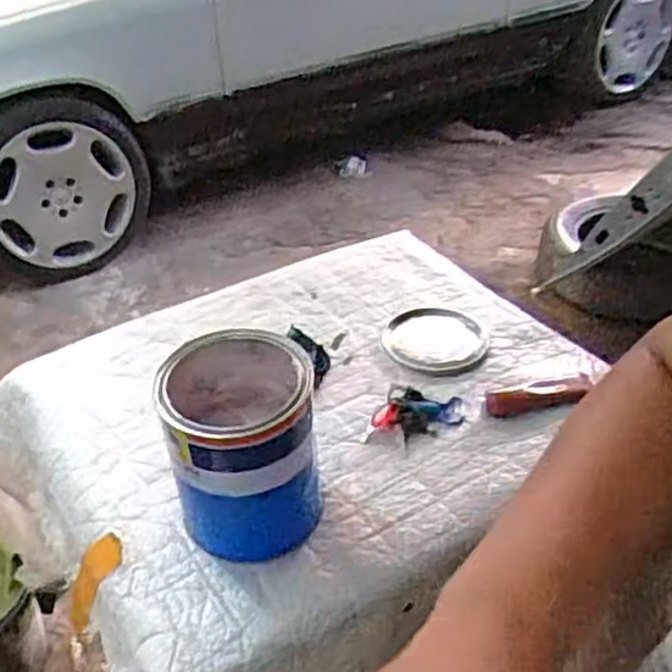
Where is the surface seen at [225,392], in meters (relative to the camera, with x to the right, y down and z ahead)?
(-0.127, 0.065, 0.921)

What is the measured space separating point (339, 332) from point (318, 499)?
13.38 inches

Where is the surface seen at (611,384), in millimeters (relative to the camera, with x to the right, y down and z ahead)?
(160, 29, 483)

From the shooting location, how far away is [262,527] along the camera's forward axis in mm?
927

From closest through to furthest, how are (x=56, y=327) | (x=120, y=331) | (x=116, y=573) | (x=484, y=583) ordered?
(x=484, y=583) → (x=116, y=573) → (x=120, y=331) → (x=56, y=327)

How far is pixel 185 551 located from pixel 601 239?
5.136ft

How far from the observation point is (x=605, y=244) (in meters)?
2.14

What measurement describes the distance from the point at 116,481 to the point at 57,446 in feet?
0.37

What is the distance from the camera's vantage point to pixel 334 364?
3.839 feet

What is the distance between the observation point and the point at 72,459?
40.64 inches

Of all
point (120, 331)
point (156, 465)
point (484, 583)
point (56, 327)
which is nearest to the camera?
point (484, 583)

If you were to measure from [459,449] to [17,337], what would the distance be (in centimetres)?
194.0

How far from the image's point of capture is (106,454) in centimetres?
103.3

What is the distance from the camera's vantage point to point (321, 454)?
3.352 ft

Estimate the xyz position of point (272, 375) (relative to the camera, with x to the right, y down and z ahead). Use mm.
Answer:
(-73, 45, 925)

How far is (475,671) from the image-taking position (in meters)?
0.33

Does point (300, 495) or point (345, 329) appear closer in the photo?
point (300, 495)

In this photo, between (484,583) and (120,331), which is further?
(120,331)

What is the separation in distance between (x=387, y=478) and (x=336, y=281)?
0.45 metres

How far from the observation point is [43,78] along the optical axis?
2630mm

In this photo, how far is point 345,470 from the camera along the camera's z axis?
1.00 m

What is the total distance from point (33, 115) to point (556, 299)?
1.79 metres

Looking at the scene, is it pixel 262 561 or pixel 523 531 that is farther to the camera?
pixel 262 561
